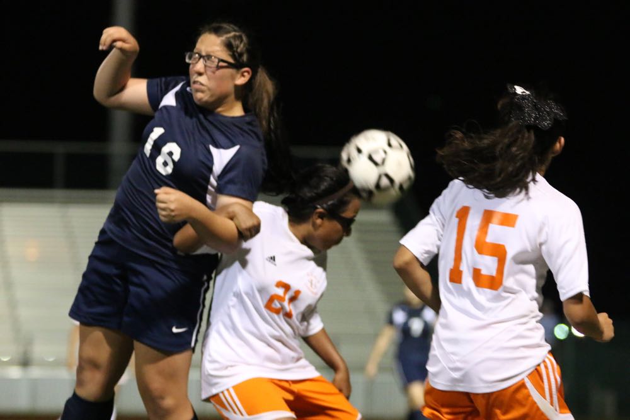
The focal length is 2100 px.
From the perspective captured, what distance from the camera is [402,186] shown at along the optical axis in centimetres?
916

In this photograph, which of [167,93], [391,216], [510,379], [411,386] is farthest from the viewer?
[391,216]

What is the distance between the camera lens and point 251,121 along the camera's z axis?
787 cm

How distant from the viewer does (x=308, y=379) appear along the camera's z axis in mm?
8516

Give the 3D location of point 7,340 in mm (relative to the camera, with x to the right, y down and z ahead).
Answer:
(-3590, 1532, 24562)

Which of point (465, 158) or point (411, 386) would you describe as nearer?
point (465, 158)

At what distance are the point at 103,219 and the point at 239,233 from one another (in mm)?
21783

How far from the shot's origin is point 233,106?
7.92m

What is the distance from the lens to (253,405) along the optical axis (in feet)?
26.1

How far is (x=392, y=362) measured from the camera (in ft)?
75.9

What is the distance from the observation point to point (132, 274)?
25.6 ft

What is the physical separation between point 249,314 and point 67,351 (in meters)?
15.7

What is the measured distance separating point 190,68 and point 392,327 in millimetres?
10552

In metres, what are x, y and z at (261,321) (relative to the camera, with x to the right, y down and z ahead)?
(-0.21, 0.44, 8.25)

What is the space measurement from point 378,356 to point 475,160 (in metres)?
11.8

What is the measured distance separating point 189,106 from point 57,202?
20.9 meters

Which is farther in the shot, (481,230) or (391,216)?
(391,216)

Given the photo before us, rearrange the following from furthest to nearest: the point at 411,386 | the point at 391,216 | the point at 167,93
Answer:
the point at 391,216 → the point at 411,386 → the point at 167,93

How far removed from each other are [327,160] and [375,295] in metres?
2.76

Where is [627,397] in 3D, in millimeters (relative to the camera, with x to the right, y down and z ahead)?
(3249, 1950, 21828)

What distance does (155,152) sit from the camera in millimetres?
7758

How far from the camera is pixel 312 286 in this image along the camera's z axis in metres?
8.55

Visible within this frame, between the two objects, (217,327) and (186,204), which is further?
(217,327)
